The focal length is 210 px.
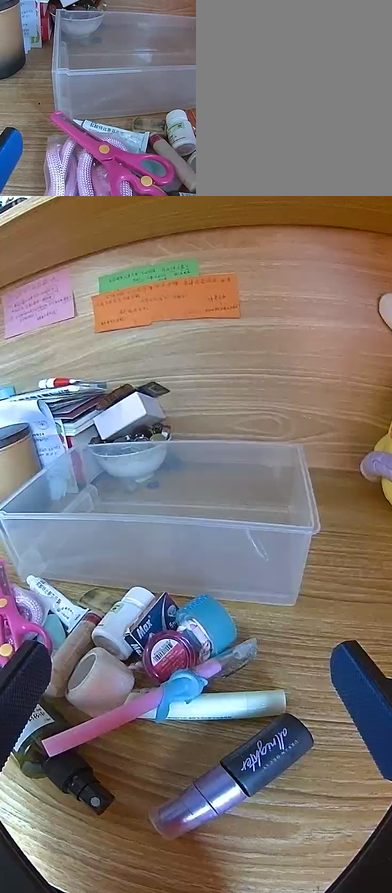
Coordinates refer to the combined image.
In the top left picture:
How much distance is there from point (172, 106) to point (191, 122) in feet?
0.14

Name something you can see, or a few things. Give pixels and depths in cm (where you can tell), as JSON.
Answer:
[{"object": "white pill bottle", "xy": [180, 133], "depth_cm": 20.8}, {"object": "clear plastic bin", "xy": [145, 84]}]

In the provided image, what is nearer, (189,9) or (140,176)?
(140,176)

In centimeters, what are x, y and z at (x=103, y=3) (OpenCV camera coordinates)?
(0.9, -18.0, 37.7)

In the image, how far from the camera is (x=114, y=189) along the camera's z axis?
15.7cm

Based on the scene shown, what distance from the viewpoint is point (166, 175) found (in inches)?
6.60

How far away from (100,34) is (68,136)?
212 millimetres

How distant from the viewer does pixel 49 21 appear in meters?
0.34

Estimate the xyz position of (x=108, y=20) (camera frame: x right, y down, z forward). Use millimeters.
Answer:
(17, -124, 327)

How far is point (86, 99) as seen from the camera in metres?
0.22

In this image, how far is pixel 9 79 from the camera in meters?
0.29

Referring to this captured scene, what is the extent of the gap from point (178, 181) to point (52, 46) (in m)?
0.30

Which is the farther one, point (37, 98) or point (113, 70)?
point (37, 98)

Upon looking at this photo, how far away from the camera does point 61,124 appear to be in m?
0.19

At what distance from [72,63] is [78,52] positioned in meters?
0.03

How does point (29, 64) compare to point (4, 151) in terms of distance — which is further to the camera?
point (29, 64)

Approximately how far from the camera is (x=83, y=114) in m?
0.24

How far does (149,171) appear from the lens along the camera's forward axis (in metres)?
0.17
